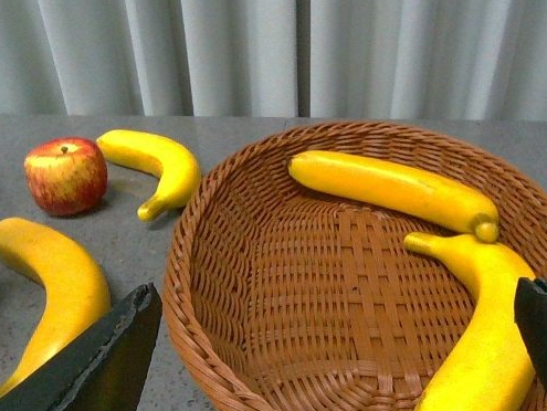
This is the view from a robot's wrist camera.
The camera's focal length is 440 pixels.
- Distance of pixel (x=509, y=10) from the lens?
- Roughly 53.9 centimetres.
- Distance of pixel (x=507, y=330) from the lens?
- Roughly 23.0 centimetres.
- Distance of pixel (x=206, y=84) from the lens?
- Roughly 64.3 centimetres.
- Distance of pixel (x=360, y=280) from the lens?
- Roughly 32.5 centimetres.
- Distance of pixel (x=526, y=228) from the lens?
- Roughly 31.2 centimetres.
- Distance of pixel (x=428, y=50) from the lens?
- Roughly 59.0 centimetres.
